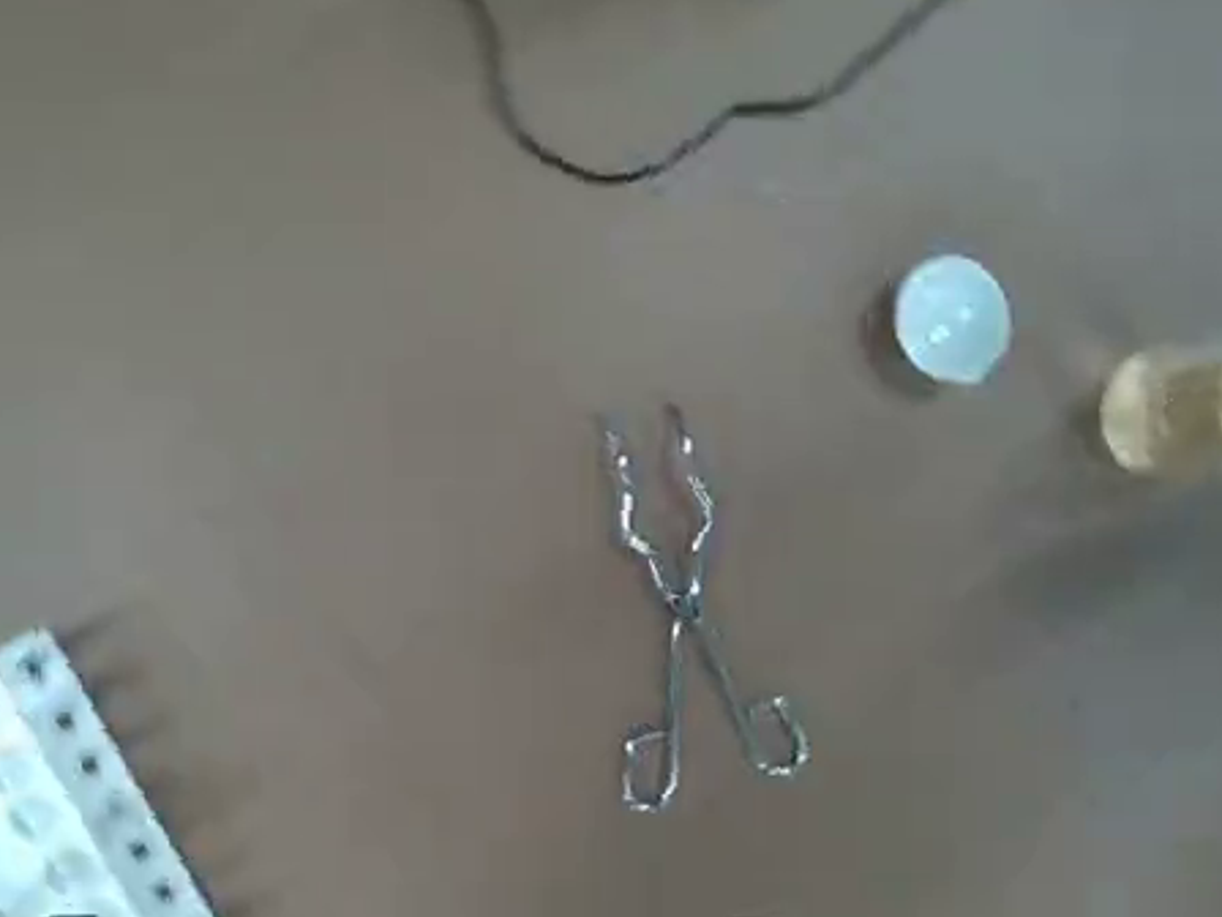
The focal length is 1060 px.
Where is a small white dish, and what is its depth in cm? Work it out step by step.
Location: (950, 304)
Opposite edges: (908, 274), (997, 363)
Apparent size = sqrt((997 - 908)^2 + (363 - 274)^2) = 126 px
Physical size ≈ 7.2 cm
Distance = focal length * physical size / apparent size = 1060 * 7.2 / 126 = 60.6 cm
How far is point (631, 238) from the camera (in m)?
0.587
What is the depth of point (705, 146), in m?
0.585
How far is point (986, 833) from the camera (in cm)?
64.7
